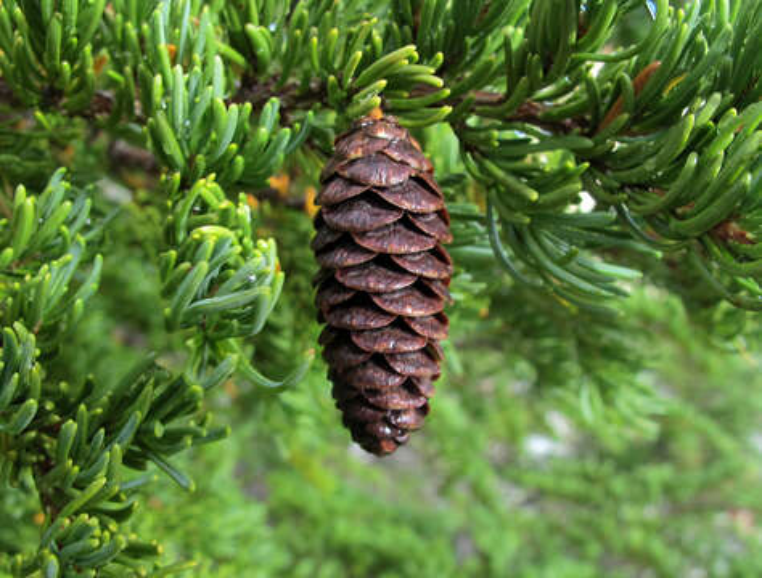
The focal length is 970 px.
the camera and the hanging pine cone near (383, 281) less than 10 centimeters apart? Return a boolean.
false

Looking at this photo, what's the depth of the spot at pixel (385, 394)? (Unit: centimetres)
About 15.4 centimeters.

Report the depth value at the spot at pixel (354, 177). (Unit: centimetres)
It's 15.3 centimeters away.

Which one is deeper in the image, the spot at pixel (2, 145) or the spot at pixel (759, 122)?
The spot at pixel (2, 145) is the farther one.

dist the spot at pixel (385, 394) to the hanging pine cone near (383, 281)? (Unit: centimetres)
Roughly 1.8 centimeters.

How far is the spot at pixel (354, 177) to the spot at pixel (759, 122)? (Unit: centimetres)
The distance is about 6.2 centimeters.

